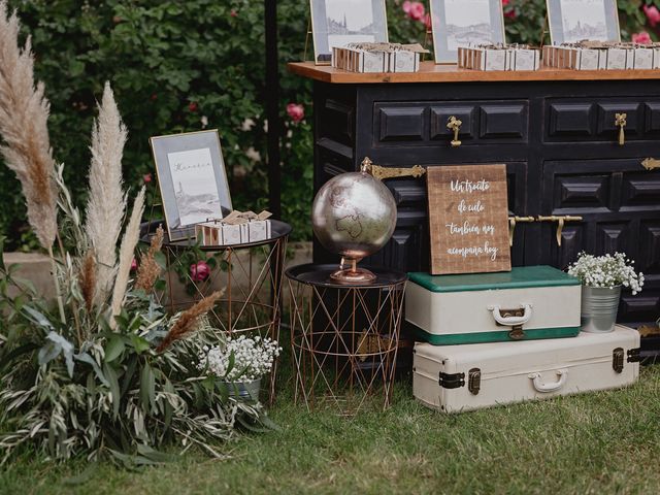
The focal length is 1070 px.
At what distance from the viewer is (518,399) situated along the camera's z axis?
12.8 ft

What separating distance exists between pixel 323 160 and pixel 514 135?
0.77m

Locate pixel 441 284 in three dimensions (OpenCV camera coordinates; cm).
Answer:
(40, 13, 387)

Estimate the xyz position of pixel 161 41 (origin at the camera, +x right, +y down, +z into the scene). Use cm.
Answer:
(-79, -96, 504)

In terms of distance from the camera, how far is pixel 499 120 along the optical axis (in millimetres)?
4023

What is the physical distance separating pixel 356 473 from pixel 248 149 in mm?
2410

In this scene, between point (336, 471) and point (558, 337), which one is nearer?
point (336, 471)

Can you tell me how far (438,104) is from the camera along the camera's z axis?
156 inches

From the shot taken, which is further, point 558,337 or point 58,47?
point 58,47

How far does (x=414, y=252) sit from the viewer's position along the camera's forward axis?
4066 millimetres

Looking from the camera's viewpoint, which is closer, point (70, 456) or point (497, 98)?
point (70, 456)

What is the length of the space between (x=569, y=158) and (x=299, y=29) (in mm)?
1650

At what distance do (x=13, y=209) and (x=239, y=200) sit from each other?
3.60 ft

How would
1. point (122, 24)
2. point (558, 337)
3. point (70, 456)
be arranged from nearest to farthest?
point (70, 456) → point (558, 337) → point (122, 24)

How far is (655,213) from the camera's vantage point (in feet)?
14.0

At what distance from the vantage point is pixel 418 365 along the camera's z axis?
3895 mm

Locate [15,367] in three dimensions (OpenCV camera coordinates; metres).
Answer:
(-1.03, 0.40, 3.54)

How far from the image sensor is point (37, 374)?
3.38 m

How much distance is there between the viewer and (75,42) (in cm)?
523

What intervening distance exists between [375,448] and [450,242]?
3.00 feet

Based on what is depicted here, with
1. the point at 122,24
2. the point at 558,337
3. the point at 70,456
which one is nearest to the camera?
the point at 70,456

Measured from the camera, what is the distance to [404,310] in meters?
4.11

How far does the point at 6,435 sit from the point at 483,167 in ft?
6.37
